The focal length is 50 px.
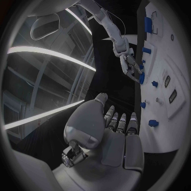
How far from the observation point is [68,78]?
2.085 m

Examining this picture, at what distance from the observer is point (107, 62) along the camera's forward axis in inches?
54.73

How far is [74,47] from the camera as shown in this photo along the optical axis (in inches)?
74.97

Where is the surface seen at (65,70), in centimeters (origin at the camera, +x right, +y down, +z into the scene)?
(-128.8, -86.4, 191.8)

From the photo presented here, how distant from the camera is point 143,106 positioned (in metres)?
0.163

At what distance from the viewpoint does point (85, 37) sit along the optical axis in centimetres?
207.2

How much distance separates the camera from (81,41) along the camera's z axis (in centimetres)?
201.7

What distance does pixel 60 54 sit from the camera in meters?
1.098

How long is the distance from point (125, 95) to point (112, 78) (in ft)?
1.638

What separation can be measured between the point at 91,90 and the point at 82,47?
6.427 feet

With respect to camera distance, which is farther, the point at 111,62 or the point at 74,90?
the point at 74,90

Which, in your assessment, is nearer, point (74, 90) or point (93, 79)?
point (93, 79)

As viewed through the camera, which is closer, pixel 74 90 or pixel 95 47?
pixel 95 47

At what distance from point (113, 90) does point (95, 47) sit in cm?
109.7

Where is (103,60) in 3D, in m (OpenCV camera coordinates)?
(0.199, -0.824, 1.400)

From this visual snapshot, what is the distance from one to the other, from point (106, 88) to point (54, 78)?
194.5cm

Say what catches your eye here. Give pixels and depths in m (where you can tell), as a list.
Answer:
- gear [141, 78]: 0.225 m
- board [167, 119]

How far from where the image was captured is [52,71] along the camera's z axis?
60.89 inches
